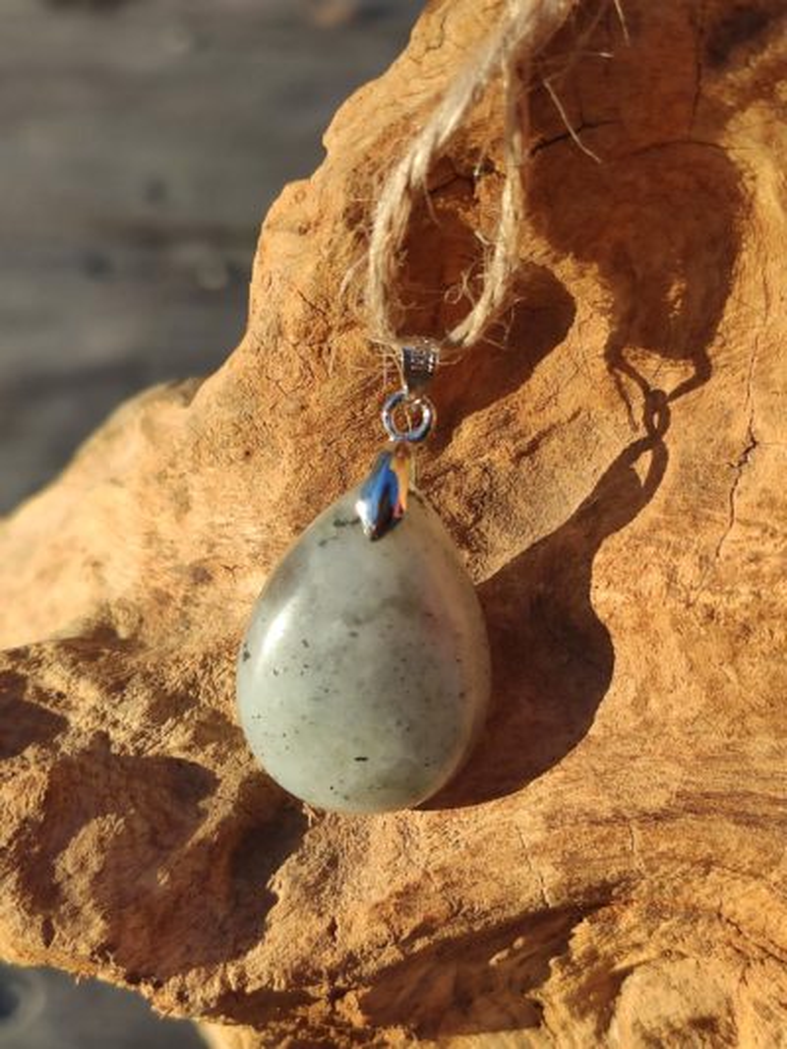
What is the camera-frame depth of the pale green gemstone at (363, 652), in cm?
8.5
